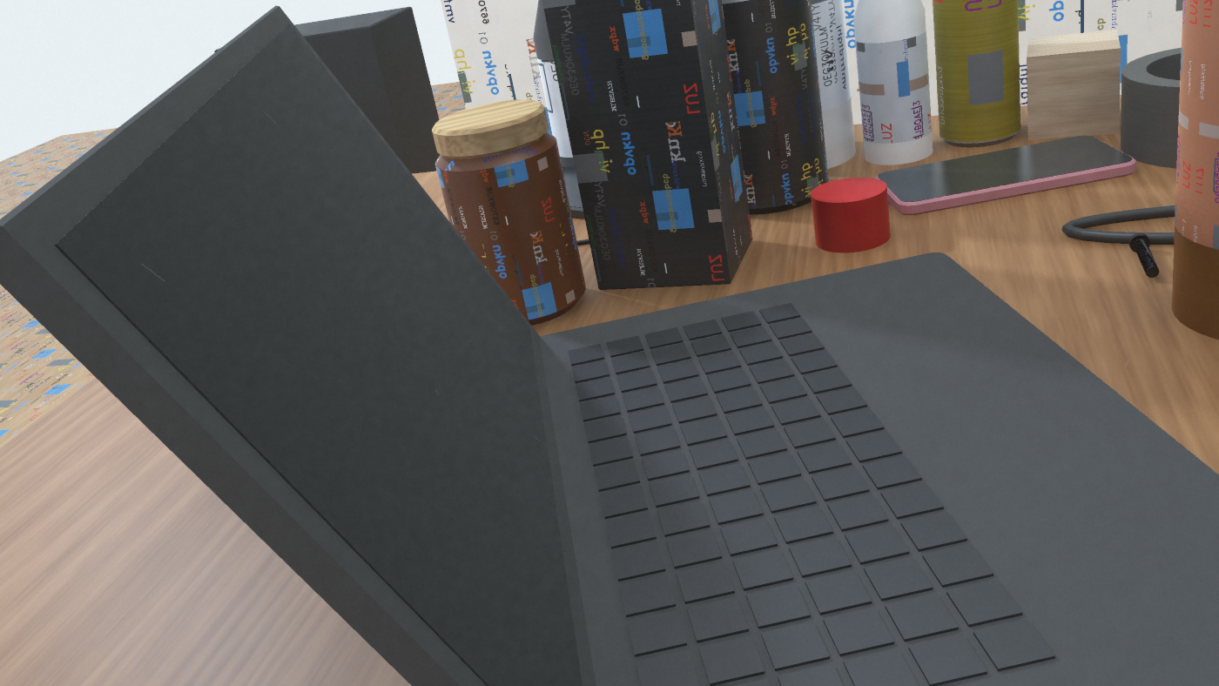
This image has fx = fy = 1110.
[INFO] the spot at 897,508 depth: 0.37 m
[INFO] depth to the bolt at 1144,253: 0.53 m
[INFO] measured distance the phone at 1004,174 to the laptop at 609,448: 0.35 m
